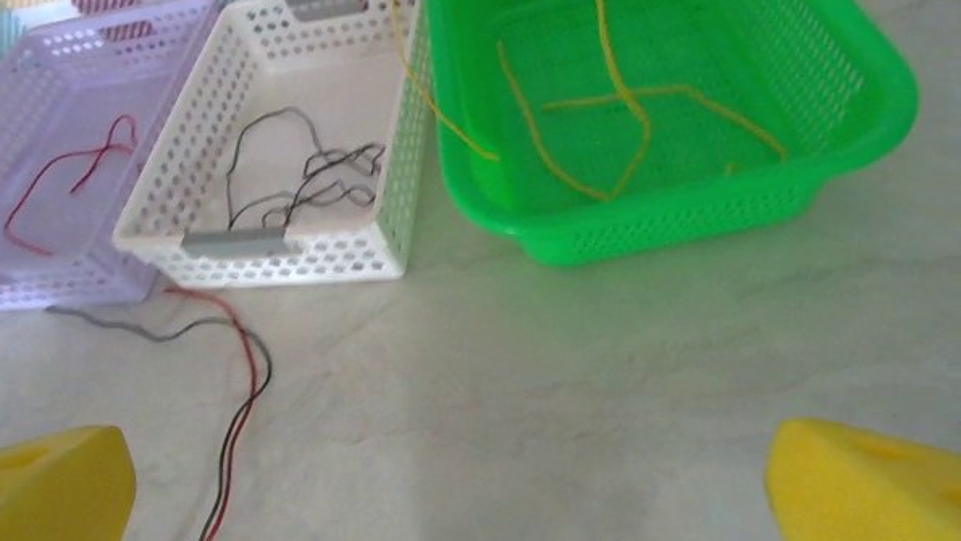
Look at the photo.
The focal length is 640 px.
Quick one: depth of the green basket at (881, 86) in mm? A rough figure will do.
346
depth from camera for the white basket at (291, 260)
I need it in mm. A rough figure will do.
453
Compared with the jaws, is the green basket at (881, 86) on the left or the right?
right
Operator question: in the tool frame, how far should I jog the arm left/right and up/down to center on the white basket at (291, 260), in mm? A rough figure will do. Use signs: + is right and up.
-106, -155
